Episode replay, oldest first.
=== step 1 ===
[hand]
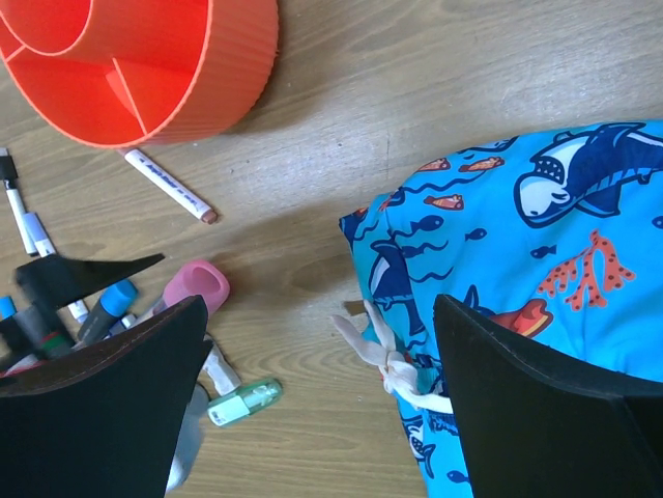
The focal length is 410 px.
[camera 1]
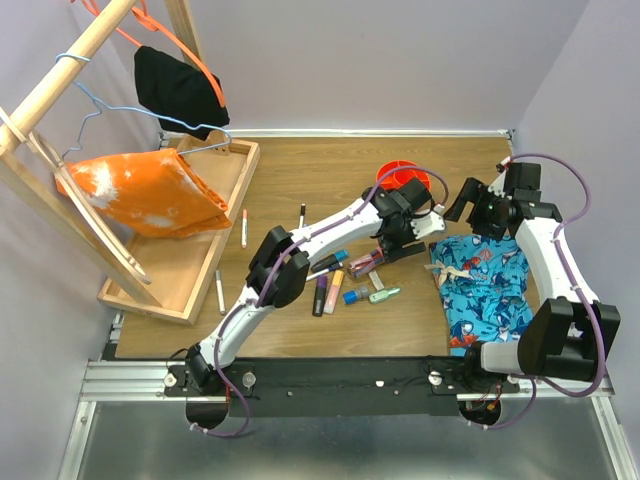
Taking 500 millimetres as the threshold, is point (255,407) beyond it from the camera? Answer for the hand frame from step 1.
No

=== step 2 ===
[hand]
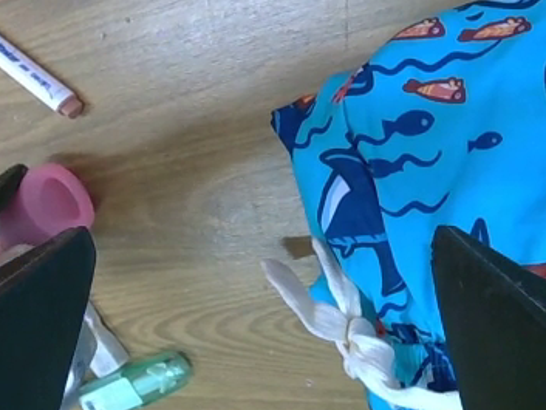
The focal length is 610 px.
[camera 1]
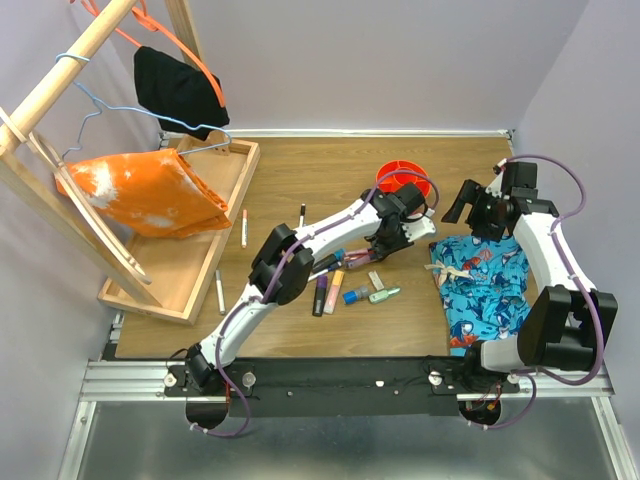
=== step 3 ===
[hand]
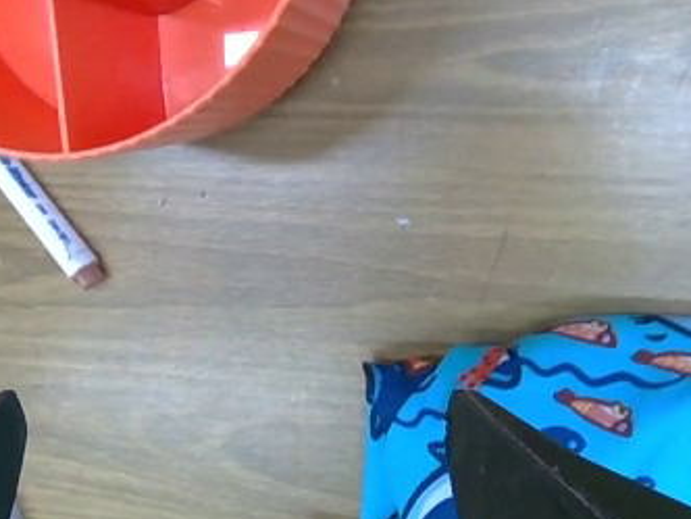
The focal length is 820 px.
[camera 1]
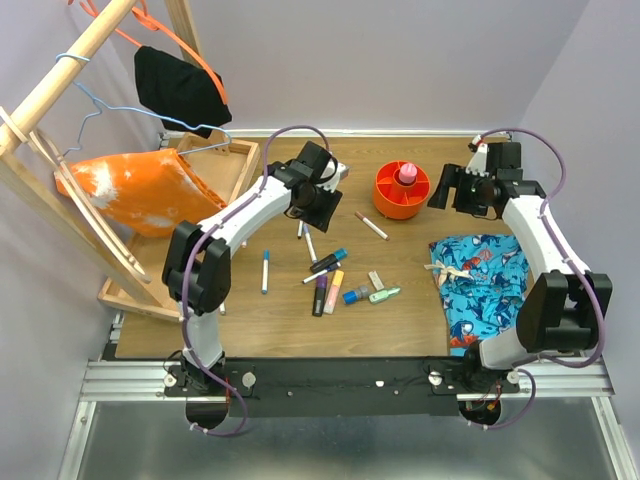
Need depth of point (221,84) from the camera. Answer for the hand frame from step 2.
It's 276 millimetres away.

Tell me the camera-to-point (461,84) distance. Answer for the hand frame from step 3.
Approximately 274 millimetres.

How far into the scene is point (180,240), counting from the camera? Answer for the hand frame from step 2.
318 millimetres from the camera.

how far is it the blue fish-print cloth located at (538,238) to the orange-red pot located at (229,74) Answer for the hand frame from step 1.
I get 183 millimetres.

